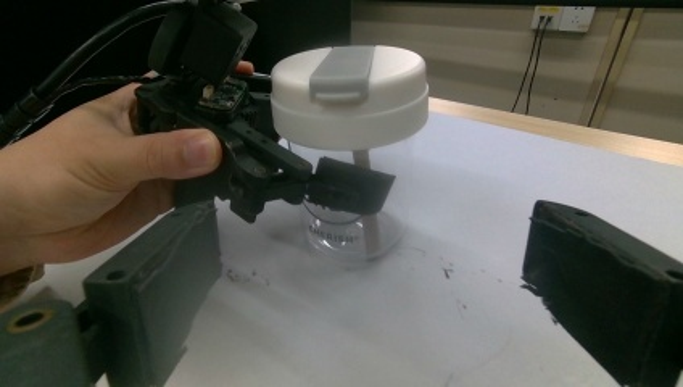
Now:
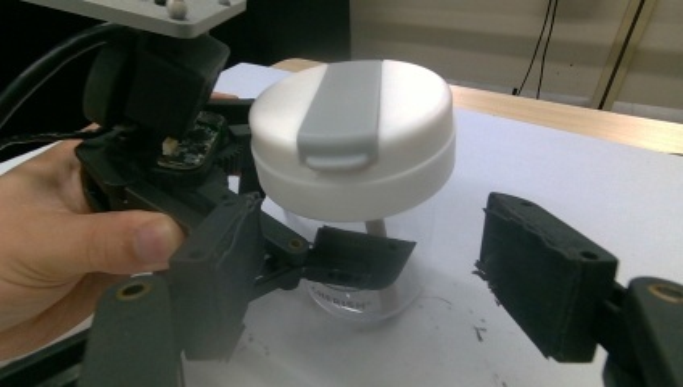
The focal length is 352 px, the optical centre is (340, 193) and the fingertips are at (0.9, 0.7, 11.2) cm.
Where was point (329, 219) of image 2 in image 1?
[328, 148]
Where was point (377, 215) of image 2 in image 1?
[365, 144]
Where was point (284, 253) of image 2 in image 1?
[293, 169]
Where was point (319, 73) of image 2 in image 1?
[327, 50]
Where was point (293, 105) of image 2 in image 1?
[307, 64]
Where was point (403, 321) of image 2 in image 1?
[384, 263]
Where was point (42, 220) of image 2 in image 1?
[108, 137]
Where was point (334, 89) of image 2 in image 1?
[337, 57]
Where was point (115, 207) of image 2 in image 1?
[165, 129]
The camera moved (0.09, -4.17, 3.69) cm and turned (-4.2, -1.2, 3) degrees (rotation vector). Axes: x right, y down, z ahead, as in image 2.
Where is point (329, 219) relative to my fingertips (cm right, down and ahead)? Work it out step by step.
Match in image 1: (328, 148)
Lens distortion: small
Without the rotation = (328, 148) rotated by (4.2, 1.2, -3) degrees = (332, 122)
Disparity in y = 122 - 219 = -97 px
Pixels from centre = 122 - 193 = -71 px
Depth = (focal length * move down - pixels from centre * move ahead) / disparity = (352 * (-4.17) - (-71) * 3.69) / (-97) = (-1467.84 - (-261.99)) / (-97) = -1205.85 / (-97) = 12.4 cm
Right of the camera = (x - centre x) * depth / focal length = (329 - 340) * 12.4 / 352 = -0.4 cm
Down from the camera = (y - centre y) * depth / focal length = (219 - 193) * 12.4 / 352 = 0.9 cm
Offset = (right, down, depth) - fingertips = (-0.4, 0.9, 12.4) - (0.9, 0.7, 11.2) = (-1.3, 0.2, 1.2) cm
Between the fingers? maybe
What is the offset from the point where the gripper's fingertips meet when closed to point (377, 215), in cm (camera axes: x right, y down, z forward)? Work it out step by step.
Match in image 1: (365, 144)
Lens distortion: small
Without the rotation = (365, 144) rotated by (4.2, 1.2, -3) degrees = (369, 116)
Disparity in y = 116 - 215 = -99 px
Pixels from centre = 116 - 193 = -77 px
Depth = (focal length * move down - pixels from centre * move ahead) / disparity = (352 * (-4.17) - (-77) * 3.69) / (-99) = (-1467.84 - (-284.13)) / (-99) = -1183.71 / (-99) = 12.0 cm
Right of the camera = (x - centre x) * depth / focal length = (377 - 340) * 12.0 / 352 = 1.3 cm
Down from the camera = (y - centre y) * depth / focal length = (215 - 193) * 12.0 / 352 = 0.8 cm
Offset = (right, down, depth) - fingertips = (1.3, 0.8, 12.0) - (0.9, 0.7, 11.2) = (0.4, 0.1, 0.8) cm
Between the fingers? maybe
